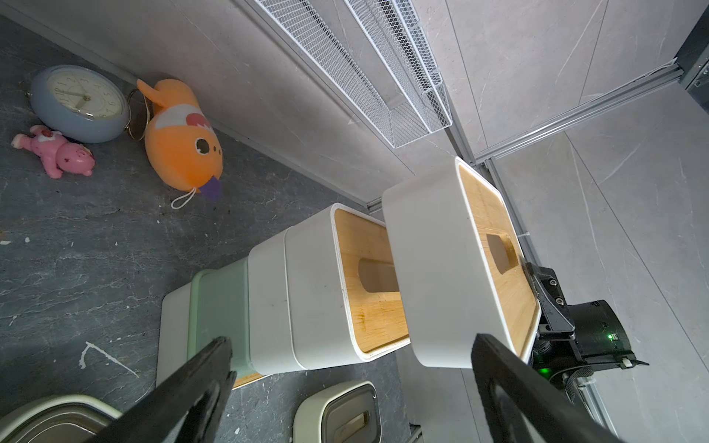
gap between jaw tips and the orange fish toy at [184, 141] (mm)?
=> 380mm
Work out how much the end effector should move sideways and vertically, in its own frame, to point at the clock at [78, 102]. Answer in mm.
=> left: 341mm, up: 63mm
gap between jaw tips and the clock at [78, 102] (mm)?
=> 440mm
